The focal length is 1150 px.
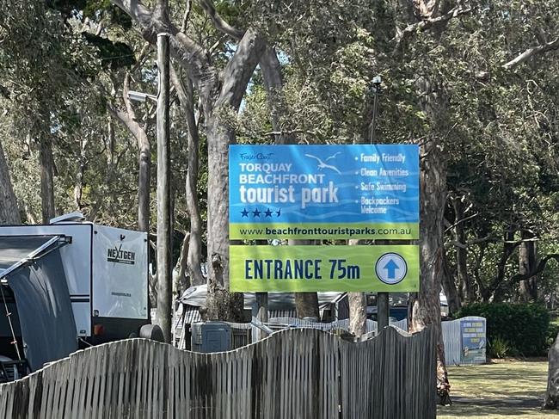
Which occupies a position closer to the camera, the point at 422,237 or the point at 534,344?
the point at 422,237

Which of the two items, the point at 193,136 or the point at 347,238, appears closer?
the point at 347,238

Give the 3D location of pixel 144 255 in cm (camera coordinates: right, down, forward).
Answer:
(-206, 71, 1762)

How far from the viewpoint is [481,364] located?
39781 millimetres

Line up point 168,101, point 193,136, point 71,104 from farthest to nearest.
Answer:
1. point 193,136
2. point 71,104
3. point 168,101

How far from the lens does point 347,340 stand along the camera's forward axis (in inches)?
504

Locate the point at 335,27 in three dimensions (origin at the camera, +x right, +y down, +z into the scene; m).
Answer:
(1.10, -3.53, 22.42)

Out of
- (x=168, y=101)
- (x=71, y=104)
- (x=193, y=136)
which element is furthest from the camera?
(x=193, y=136)

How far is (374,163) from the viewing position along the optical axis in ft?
57.4

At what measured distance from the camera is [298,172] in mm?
17531

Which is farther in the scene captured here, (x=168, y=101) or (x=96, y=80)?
(x=96, y=80)

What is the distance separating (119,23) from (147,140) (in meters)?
6.34

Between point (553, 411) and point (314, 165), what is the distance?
6.58 metres

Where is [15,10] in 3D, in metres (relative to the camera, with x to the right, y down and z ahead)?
(-4.81, -3.61, 20.94)

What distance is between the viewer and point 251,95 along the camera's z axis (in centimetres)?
4269

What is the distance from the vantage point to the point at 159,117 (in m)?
21.1

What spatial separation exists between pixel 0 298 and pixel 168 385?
643cm

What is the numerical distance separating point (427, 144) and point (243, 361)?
15076mm

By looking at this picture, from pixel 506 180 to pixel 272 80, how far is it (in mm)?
13467

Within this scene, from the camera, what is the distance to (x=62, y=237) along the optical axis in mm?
15055

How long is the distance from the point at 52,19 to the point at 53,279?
9151mm

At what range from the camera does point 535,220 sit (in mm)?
45219

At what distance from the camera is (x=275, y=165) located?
17.6 meters
